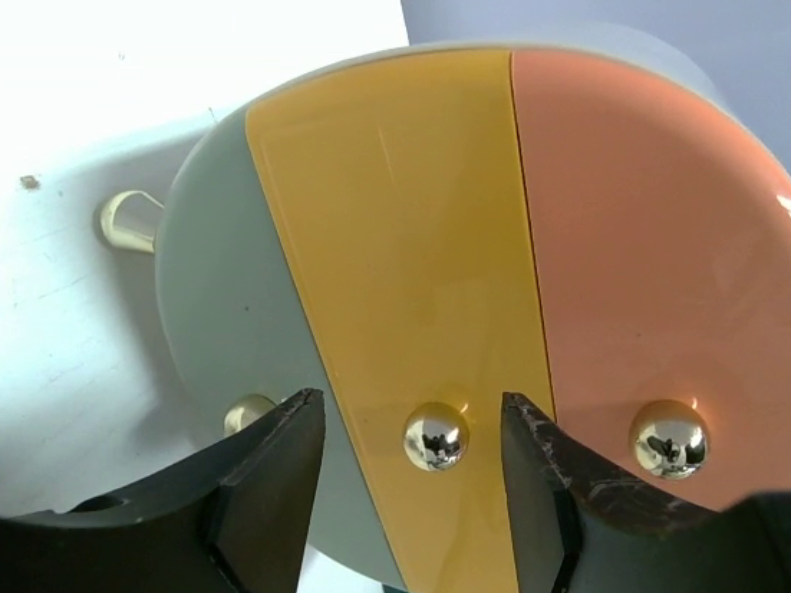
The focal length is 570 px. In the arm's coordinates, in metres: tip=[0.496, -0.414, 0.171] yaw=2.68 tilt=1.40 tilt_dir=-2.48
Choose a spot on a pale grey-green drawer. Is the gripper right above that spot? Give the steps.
Pale grey-green drawer: pixel (221, 285)
Where the gripper would land: (48, 414)
Gap right in the picture: about 0.012 m
Gap up in the picture: about 0.045 m
Picture right, in the arm's axes = (cos(yaw), sin(yaw)) = (cos(2.68), sin(2.68)) = (-0.895, 0.445)
Picture up, in the arm's axes = (-sin(yaw), cos(yaw)) = (-0.445, -0.895)
Move = gap right * picture right + gap up * picture up = 0.012 * (-0.895, 0.445) + 0.045 * (-0.445, -0.895) = (-0.031, -0.035) m
Goal = tip + move = (0.496, -0.414) + (-0.031, -0.035) = (0.465, -0.449) m
Distance to move = sqrt((-0.031)^2 + (-0.035)^2) = 0.047 m
Lined up (within 0.02 m)? 0.047 >= 0.02, so no
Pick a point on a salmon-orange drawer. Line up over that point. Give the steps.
Salmon-orange drawer: pixel (665, 249)
Where the gripper would land: (48, 414)
Gap right in the picture: about 0.015 m
Gap up in the picture: about 0.039 m
Picture right, in the arm's axes = (cos(yaw), sin(yaw)) = (cos(2.68), sin(2.68)) = (-0.895, 0.445)
Picture up, in the arm's axes = (-sin(yaw), cos(yaw)) = (-0.445, -0.895)
Move = gap right * picture right + gap up * picture up = 0.015 * (-0.895, 0.445) + 0.039 * (-0.445, -0.895) = (-0.031, -0.028) m
Goal = tip + move = (0.496, -0.414) + (-0.031, -0.028) = (0.465, -0.442) m
Distance to move = sqrt((-0.031)^2 + (-0.028)^2) = 0.042 m
Lined up to begin with (within 0.02 m)? 0.042 >= 0.02, so no
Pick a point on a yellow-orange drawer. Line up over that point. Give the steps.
Yellow-orange drawer: pixel (401, 231)
Where the gripper would land: (48, 414)
Gap right in the picture: about 0.005 m
Gap up in the picture: about 0.052 m
Picture right, in the arm's axes = (cos(yaw), sin(yaw)) = (cos(2.68), sin(2.68)) = (-0.895, 0.445)
Picture up, in the arm's axes = (-sin(yaw), cos(yaw)) = (-0.445, -0.895)
Move = gap right * picture right + gap up * picture up = 0.005 * (-0.895, 0.445) + 0.052 * (-0.445, -0.895) = (-0.028, -0.044) m
Goal = tip + move = (0.496, -0.414) + (-0.028, -0.044) = (0.468, -0.458) m
Distance to move = sqrt((-0.028)^2 + (-0.044)^2) = 0.052 m
Lined up to begin with (within 0.02 m)? 0.052 >= 0.02, so no
